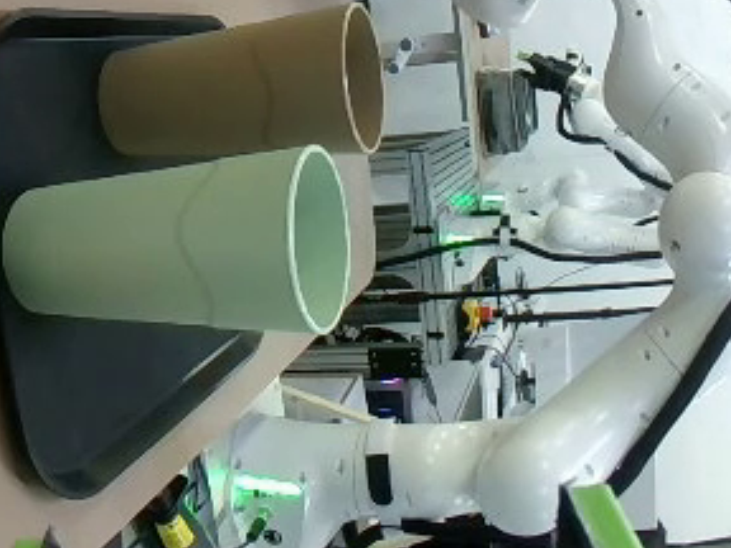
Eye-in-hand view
Tell me how far into the scene point x=237, y=52 sits, measured from the camera. Use inches. Return JSON. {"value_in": 19.0}
Tell me how far into the scene point x=204, y=57 sits, measured from the camera. Use inches. Return JSON. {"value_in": 19.3}
Tell me how far into the scene point x=95, y=374 sits, measured from the camera. Use inches. Return JSON. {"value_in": 20.9}
Tell me how far into the scene point x=699, y=206 sits, measured from the camera. Use inches. Return JSON. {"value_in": 37.2}
Tell me how far into the scene point x=24, y=346 sits, measured from the camera. Use inches. Return JSON. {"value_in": 17.9}
Tell me how far into the scene point x=186, y=346 sits, measured from the camera. Use inches. Return JSON. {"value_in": 25.8}
Need depth of point x=303, y=41 from the camera. Use inches. Return JSON. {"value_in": 18.7}
